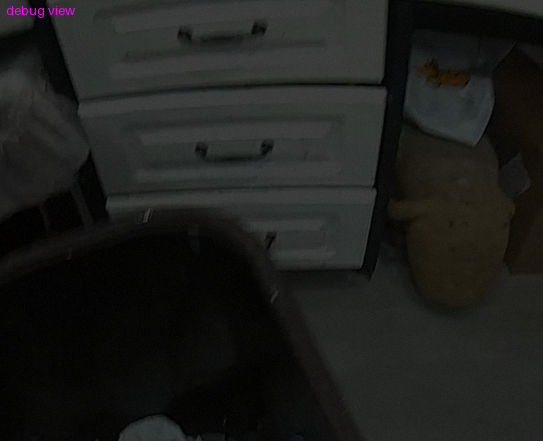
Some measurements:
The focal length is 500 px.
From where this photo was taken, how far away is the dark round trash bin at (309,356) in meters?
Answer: roughly 0.239 metres
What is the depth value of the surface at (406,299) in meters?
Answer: roughly 0.920 metres
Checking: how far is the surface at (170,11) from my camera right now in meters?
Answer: roughly 0.590 metres
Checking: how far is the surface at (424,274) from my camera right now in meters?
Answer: roughly 0.864 metres
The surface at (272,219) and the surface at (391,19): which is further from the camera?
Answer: the surface at (272,219)
